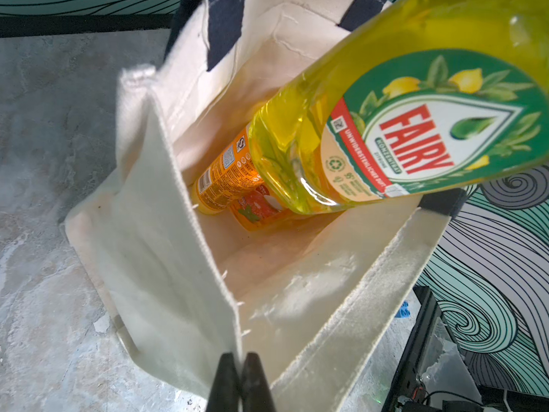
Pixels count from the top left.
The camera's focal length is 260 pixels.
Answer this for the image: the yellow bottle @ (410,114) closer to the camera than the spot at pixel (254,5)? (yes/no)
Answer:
yes
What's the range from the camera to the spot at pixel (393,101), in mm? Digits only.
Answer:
127
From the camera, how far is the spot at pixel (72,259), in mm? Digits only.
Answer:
234
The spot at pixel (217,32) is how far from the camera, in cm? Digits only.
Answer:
12.1
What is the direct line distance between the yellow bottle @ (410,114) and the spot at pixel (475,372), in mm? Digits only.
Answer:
874
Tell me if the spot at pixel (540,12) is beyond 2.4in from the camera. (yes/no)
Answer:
yes
